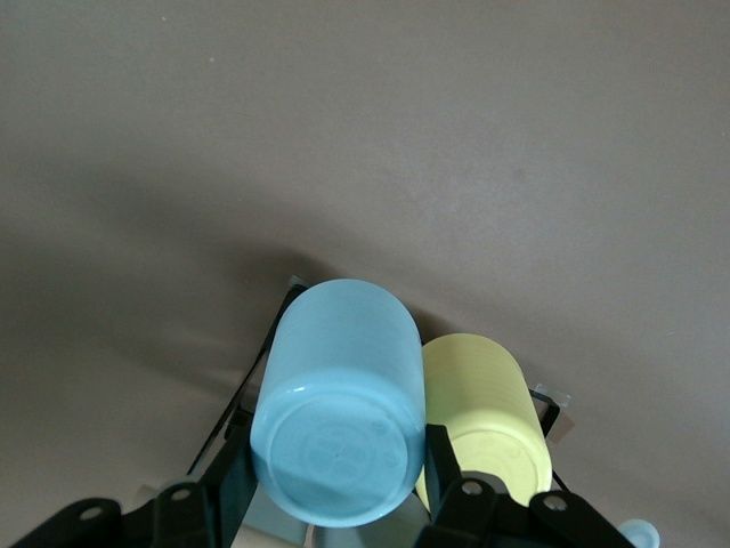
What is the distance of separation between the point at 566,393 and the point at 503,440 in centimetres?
19.6

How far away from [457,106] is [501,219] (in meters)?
0.09

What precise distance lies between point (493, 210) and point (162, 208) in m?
0.24

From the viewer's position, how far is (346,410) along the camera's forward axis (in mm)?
145

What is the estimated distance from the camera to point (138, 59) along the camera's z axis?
0.29 m

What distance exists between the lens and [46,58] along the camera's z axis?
0.29 m

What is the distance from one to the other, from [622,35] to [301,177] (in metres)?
0.24

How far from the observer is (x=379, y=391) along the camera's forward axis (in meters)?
0.15

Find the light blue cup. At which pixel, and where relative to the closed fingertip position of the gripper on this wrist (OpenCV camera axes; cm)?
(338,424), offset (0.0, -1.5, -1.9)

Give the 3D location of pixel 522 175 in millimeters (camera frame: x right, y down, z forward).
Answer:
(112, -75, 320)

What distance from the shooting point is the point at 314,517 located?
5.87 inches

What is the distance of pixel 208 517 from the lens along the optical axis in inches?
4.14

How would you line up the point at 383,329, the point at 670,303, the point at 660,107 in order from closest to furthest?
the point at 383,329 → the point at 660,107 → the point at 670,303

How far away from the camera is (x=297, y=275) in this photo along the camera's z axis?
32.6cm

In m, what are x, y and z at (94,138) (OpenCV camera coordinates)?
(-0.189, -0.097, 0.302)

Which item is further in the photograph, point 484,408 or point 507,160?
point 507,160

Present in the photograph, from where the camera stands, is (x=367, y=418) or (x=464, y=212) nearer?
(x=367, y=418)

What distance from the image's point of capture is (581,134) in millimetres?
316
